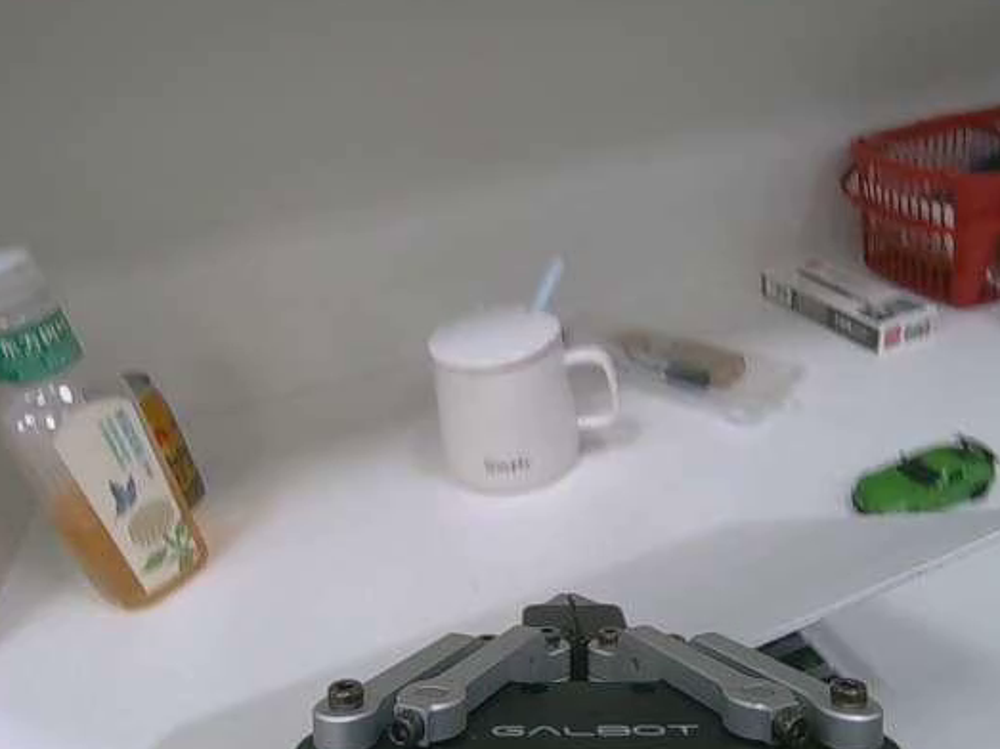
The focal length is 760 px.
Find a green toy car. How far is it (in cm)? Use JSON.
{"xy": [928, 476], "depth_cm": 42.3}
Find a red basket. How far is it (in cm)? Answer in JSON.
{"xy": [991, 197], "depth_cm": 55.8}
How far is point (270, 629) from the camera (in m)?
0.41
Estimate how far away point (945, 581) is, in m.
0.39
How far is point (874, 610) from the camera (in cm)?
37.6
